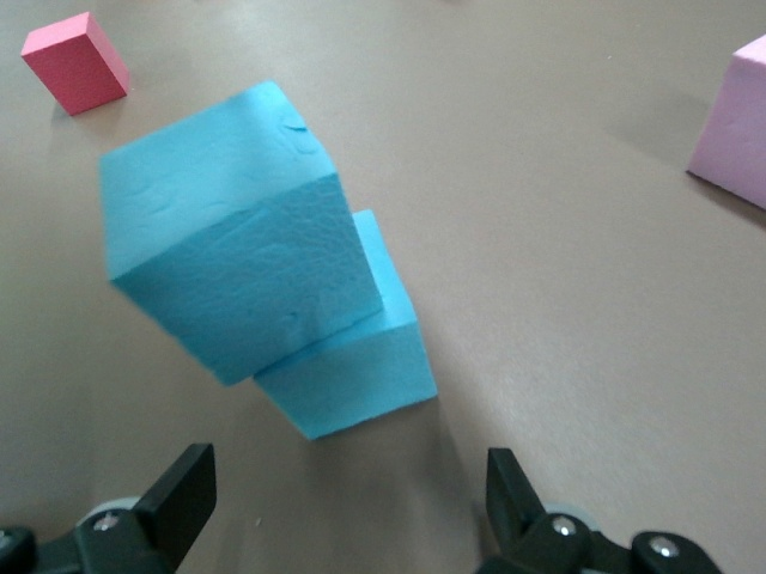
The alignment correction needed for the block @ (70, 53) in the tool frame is 26 centimeters to the left and 24 centimeters up.
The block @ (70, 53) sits 40 centimeters from the camera.
